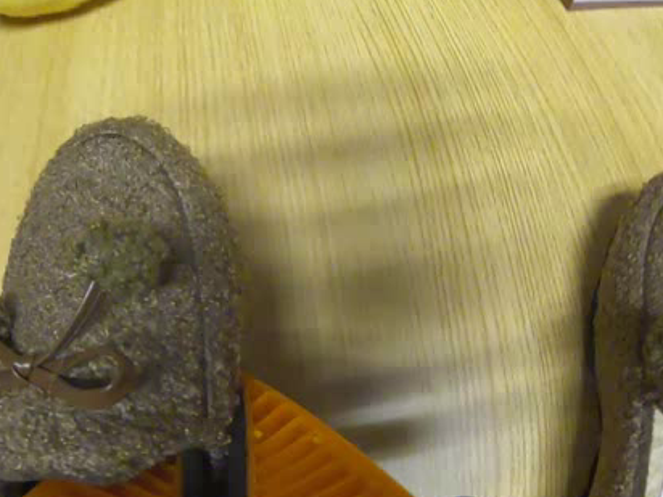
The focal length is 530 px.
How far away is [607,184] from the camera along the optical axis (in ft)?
0.84

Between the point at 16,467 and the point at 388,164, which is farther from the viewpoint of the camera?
the point at 388,164

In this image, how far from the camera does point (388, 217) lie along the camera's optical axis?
0.26 m

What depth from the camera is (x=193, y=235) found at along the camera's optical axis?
13.0cm

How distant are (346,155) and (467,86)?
0.09 meters

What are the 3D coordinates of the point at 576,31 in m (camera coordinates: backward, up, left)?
(-0.287, 0.147, -0.166)

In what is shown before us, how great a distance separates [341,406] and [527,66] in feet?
0.76

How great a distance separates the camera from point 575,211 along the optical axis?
0.835ft

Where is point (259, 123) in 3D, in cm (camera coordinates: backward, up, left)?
(-27.7, 7.8, 3.8)

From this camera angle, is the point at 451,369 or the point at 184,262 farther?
the point at 451,369

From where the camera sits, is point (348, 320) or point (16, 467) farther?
point (348, 320)

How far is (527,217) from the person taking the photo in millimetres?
255

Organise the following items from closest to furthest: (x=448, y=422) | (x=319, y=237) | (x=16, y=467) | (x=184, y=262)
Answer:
(x=16, y=467), (x=184, y=262), (x=448, y=422), (x=319, y=237)

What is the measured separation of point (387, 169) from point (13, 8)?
278mm

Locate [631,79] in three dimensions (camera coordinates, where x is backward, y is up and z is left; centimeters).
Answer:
(-27.4, 10.6, -19.2)

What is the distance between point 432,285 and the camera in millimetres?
248

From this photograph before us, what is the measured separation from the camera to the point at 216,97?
0.28 meters

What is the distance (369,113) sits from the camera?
0.905ft

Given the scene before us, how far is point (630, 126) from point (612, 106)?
0.02 m

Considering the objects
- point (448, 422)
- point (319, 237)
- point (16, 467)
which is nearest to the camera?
point (16, 467)

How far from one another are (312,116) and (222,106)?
0.171ft

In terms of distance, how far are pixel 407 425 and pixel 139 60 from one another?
283mm

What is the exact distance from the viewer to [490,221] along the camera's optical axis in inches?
10.07
